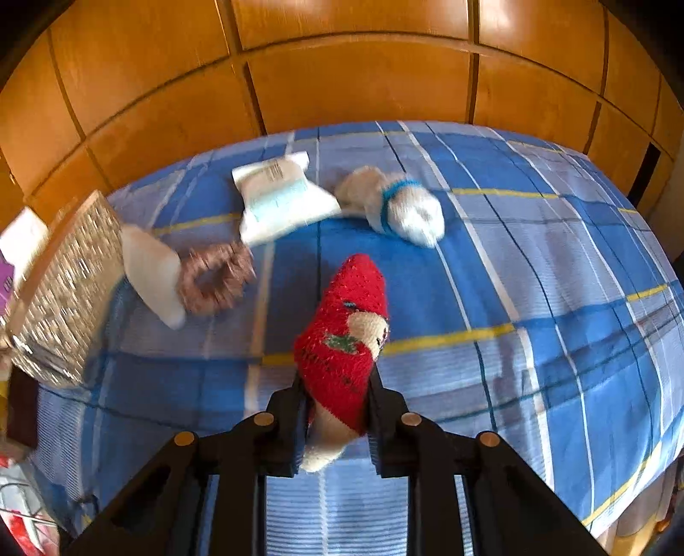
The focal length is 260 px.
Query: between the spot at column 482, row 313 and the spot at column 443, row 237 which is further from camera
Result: the spot at column 443, row 237
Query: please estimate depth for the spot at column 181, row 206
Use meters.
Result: approximately 0.271m
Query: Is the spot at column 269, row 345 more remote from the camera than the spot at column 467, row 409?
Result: yes
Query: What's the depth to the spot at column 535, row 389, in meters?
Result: approximately 0.118m
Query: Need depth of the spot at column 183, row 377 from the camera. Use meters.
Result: approximately 0.149m
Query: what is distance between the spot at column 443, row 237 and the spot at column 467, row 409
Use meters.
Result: approximately 0.135m
